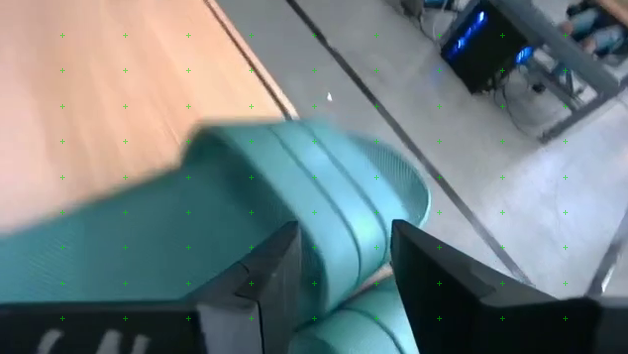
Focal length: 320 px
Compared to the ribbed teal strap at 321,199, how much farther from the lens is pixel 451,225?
~1.50 m
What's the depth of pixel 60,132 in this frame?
~0.17 m
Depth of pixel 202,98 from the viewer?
~0.22 m
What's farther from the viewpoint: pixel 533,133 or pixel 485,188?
pixel 533,133
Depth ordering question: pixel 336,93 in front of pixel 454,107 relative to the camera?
yes
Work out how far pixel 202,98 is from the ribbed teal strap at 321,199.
~0.13 m
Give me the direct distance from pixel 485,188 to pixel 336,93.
~1.06 m
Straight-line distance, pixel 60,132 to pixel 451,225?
~1.70 m
